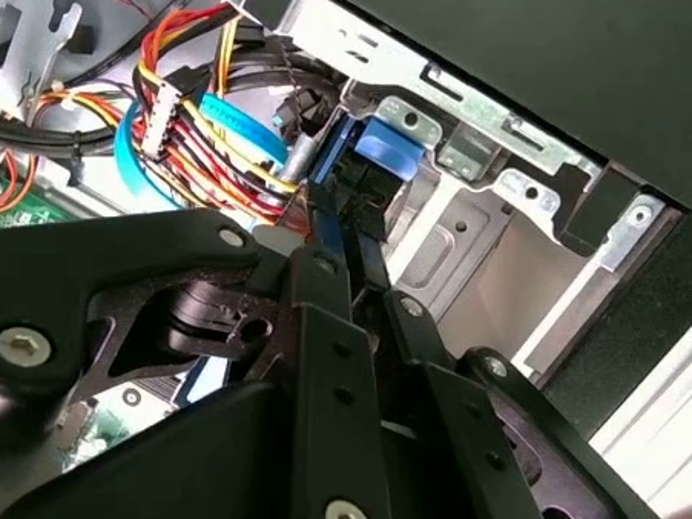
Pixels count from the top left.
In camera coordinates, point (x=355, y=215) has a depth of 6.4 inches.
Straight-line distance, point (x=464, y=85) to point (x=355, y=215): 1.7 inches.
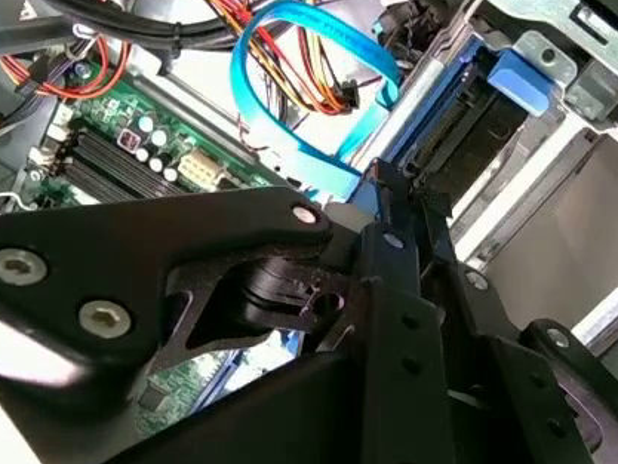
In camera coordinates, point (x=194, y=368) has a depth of 15.7 inches.
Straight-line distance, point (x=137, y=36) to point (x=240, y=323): 7.5 inches.
